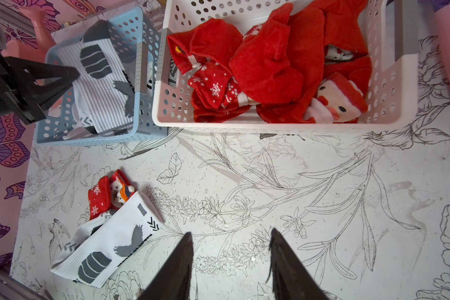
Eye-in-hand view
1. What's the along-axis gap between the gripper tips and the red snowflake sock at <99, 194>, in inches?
8.4 inches
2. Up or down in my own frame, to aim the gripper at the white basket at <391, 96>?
Up
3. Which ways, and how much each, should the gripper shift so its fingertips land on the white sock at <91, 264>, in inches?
Left: 10.4 inches / down: 9.6 inches / forward: 5.1 inches
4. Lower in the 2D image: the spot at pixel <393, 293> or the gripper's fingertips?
The spot at pixel <393, 293>
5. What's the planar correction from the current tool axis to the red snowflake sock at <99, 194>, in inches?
Left: 11.0 inches / down: 6.3 inches
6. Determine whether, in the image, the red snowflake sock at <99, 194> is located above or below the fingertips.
Above
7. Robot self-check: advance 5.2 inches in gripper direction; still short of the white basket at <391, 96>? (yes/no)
No
